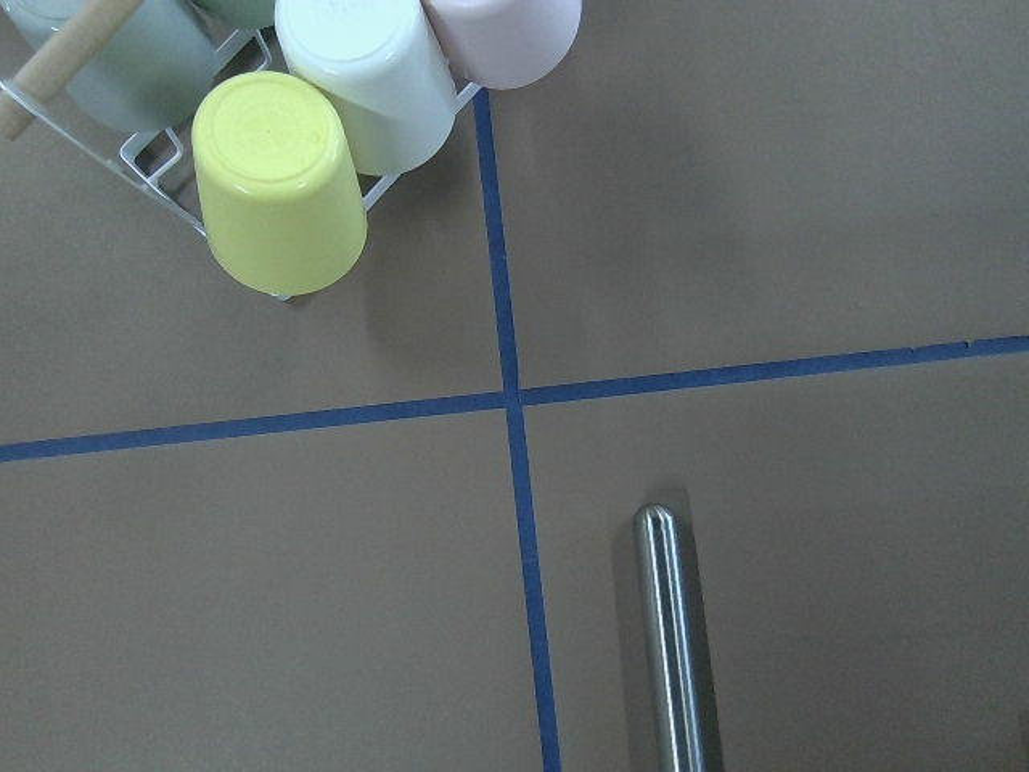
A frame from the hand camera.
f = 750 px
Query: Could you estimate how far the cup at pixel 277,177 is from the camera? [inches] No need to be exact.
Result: 11 in.
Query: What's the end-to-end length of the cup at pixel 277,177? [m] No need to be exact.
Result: 0.10 m.
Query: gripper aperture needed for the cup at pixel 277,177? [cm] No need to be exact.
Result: 6 cm.
